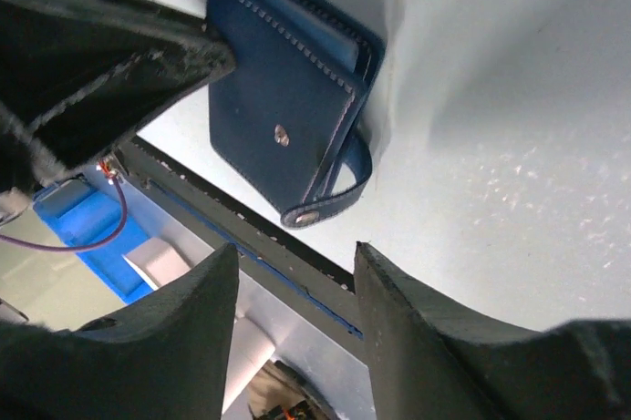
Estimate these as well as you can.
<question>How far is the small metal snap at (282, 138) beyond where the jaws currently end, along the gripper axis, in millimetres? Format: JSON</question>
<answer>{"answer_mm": 43}</answer>
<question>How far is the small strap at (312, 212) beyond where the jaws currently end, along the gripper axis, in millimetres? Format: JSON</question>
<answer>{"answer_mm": 15}</answer>
